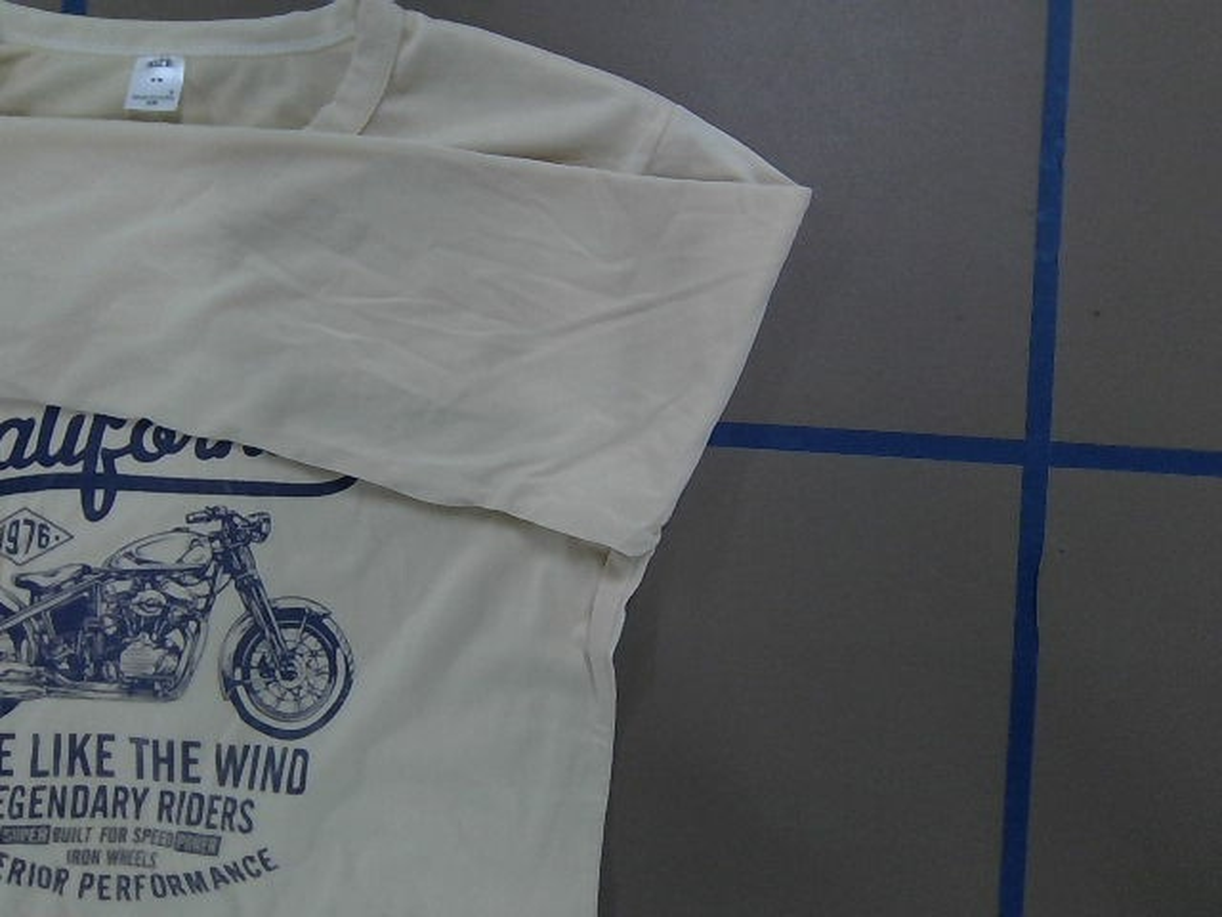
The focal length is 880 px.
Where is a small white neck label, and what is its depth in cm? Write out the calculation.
Location: (155, 90)
Opposite edges: (154, 56), (154, 109)
Apparent size = 109 - 56 = 53 px
Actual size ≈ 2.2 cm
Distance = focal length · actual size / apparent size = 880 · 2.2 / 53 = 36.5 cm
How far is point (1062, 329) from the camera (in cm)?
35.3
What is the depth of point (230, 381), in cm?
34.8
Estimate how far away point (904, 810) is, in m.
0.347
